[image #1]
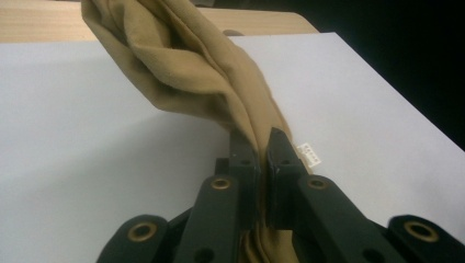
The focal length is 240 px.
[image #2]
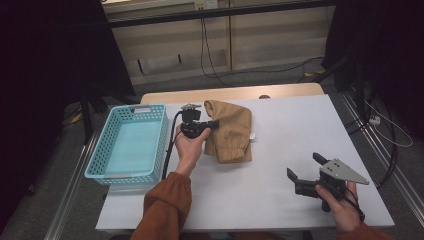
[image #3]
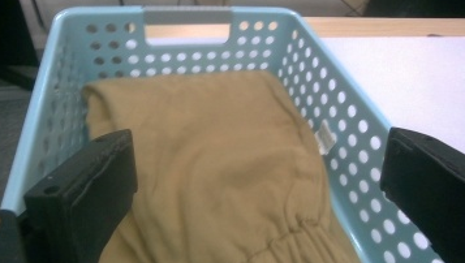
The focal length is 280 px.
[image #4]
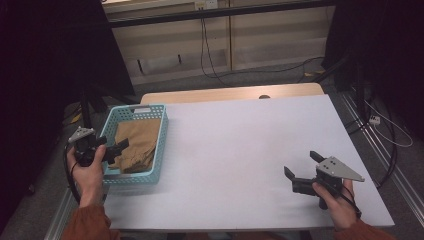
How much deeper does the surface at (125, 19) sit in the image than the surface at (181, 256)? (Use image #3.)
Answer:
about 7.3 cm
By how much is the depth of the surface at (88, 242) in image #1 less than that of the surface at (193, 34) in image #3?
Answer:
27.1 cm
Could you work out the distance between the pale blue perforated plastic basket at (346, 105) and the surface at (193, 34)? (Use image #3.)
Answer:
about 27.6 cm
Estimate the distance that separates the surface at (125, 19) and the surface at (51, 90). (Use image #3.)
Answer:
about 9.8 cm
